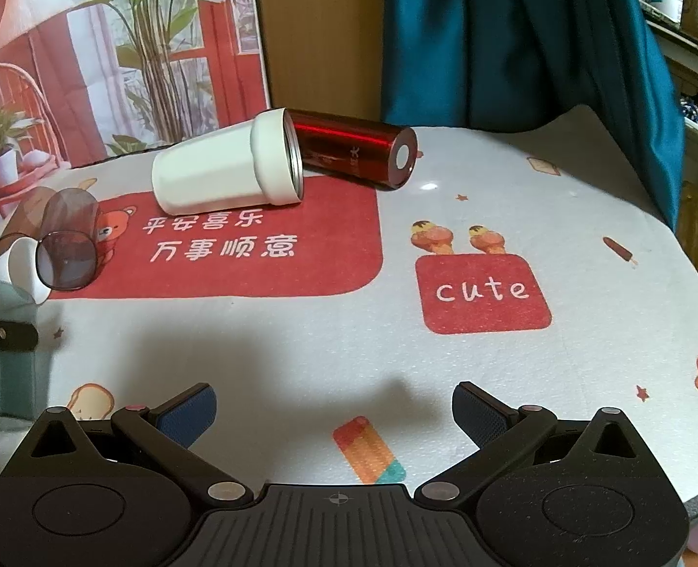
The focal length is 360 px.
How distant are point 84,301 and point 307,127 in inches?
10.95

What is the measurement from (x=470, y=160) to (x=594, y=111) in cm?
22.4

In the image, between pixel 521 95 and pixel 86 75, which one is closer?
pixel 521 95

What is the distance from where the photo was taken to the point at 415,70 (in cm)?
42.9

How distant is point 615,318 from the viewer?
221mm

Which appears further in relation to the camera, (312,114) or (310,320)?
(312,114)

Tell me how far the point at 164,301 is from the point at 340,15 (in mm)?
480

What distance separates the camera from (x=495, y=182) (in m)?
0.361

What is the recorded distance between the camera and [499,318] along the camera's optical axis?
0.230 metres

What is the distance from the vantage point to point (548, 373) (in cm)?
19.6

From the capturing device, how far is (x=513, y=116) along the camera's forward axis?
457mm

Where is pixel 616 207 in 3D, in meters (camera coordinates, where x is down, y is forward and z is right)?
(-0.092, 0.332, 0.313)

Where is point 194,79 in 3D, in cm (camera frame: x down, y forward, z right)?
(-40.9, 59.0, -30.0)

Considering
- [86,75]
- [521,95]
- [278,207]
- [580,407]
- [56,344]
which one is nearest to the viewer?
[580,407]

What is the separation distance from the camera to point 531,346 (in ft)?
0.693

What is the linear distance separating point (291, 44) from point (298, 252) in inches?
18.77

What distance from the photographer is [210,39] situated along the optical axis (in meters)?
0.546

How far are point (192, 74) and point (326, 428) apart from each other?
0.699 metres

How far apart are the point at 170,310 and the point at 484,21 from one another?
1.537 feet

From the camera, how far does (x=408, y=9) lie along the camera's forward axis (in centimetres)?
35.8

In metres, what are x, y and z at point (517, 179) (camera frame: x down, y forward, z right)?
(-0.118, 0.366, 0.189)

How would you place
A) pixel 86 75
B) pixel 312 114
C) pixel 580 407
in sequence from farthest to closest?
pixel 86 75 > pixel 312 114 > pixel 580 407
